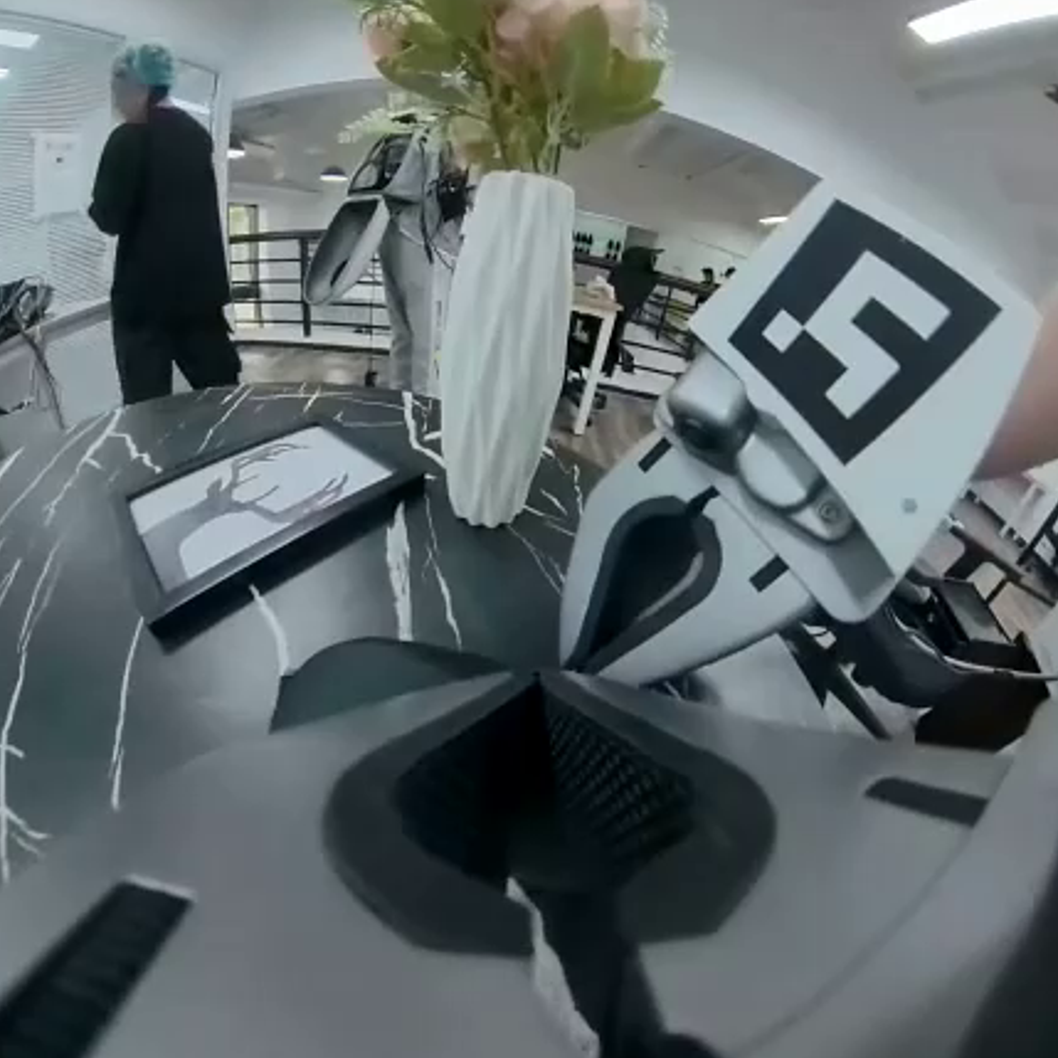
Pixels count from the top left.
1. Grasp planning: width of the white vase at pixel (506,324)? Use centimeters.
6.7cm
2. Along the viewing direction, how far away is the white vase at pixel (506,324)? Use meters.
0.175m
